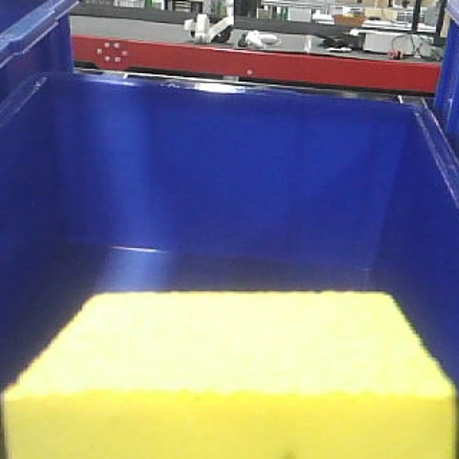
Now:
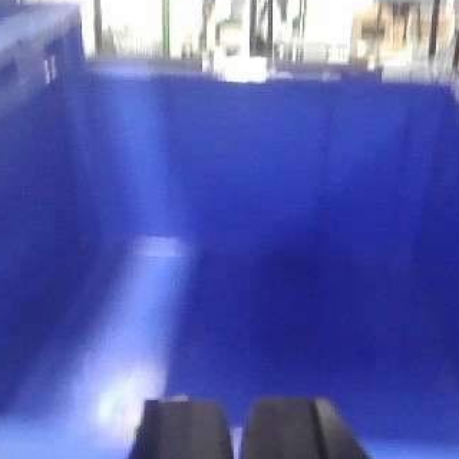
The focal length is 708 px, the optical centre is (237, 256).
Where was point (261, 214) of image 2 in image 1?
[235, 218]
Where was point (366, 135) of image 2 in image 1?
[335, 151]
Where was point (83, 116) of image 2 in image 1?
[70, 121]
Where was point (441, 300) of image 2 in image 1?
hidden
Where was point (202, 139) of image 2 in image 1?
[183, 147]
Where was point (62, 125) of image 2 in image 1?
[50, 130]
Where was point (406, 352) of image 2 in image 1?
hidden
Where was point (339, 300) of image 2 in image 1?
hidden
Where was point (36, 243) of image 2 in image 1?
[24, 246]
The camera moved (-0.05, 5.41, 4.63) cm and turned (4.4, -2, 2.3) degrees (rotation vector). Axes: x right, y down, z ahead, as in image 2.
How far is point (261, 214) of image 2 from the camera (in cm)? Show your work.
Same point in image 1: (235, 218)
Lens distortion: small
With the camera's turn undone = (235, 218) rotated by (-4.4, 2, -2.3) degrees = (259, 272)
Shift in y = 272 - 214 = 58 px
Pixels from centre = 272 - 256 = 16 px
Depth = (focal length * move down - pixels from centre * move ahead) / shift = (708 * 5.41 - 16 * 4.63) / 58 = (3830.28 - 74.08) / 58 = 3756.2 / 58 = 64.8 cm
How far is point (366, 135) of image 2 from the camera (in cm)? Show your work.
Same point in image 1: (335, 151)
Lens distortion: small
With the camera's turn undone = (335, 151) rotated by (-4.4, 2, -2.3) degrees = (356, 201)
Shift in y = 201 - 135 = 66 px
Pixels from centre = 201 - 256 = -55 px
Depth = (focal length * move down - pixels from centre * move ahead) / shift = (708 * 5.41 - (-55) * 4.63) / 66 = (3830.28 - (-254.65)) / 66 = 4084.93 / 66 = 61.9 cm
